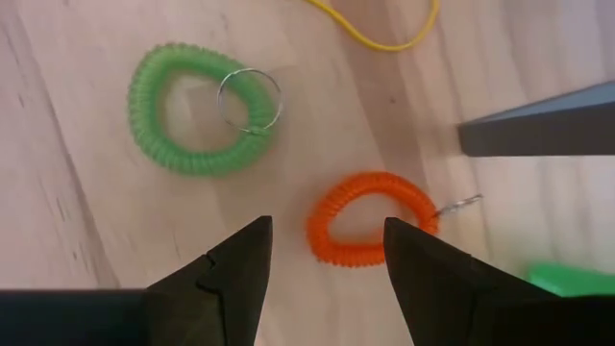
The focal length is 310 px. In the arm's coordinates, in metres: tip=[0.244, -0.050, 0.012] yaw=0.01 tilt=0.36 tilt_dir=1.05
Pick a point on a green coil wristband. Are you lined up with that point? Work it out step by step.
Green coil wristband: pixel (199, 121)
Going straight down, the gripper lands at: (318, 216)
Offset right in the picture ≈ -0.048 m
Offset up in the picture ≈ 0.039 m
Picture right, in the arm's axes = (cos(yaw), sin(yaw)) = (cos(0.01), sin(0.01)) = (1.000, 0.010)
Picture up, in the arm's axes = (-sin(yaw), cos(yaw)) = (-0.010, 1.000)
Move = offset right × picture right + offset up × picture up = -0.048 × (1.000, 0.010) + 0.039 × (-0.010, 1.000) = (-0.048, 0.039) m
New position = tip + move = (0.244, -0.050) + (-0.048, 0.039) = (0.196, -0.011) m
Distance to move = √((-0.048)² + 0.039²) = 0.062 m
Lined up (within 0.02 m)? 0.062 ≥ 0.02, so no
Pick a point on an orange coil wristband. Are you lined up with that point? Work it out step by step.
Orange coil wristband: pixel (369, 220)
Going straight down, the gripper lands at: (318, 216)
Offset right in the picture ≈ 0.025 m
Offset up in the picture ≈ -0.003 m
Picture right, in the arm's axes = (cos(yaw), sin(yaw)) = (cos(0.01), sin(0.01)) = (1.000, 0.010)
Picture up, in the arm's axes = (-sin(yaw), cos(yaw)) = (-0.010, 1.000)
Move = offset right × picture right + offset up × picture up = 0.025 × (1.000, 0.010) + (-0.003) × (-0.010, 1.000) = (0.025, -0.003) m
New position = tip + move = (0.244, -0.050) + (0.025, -0.003) = (0.269, -0.053) m
Distance to move = √(0.025² + (-0.003)²) = 0.025 m
Lined up (within 0.02 m)? 0.025 ≥ 0.02, so no
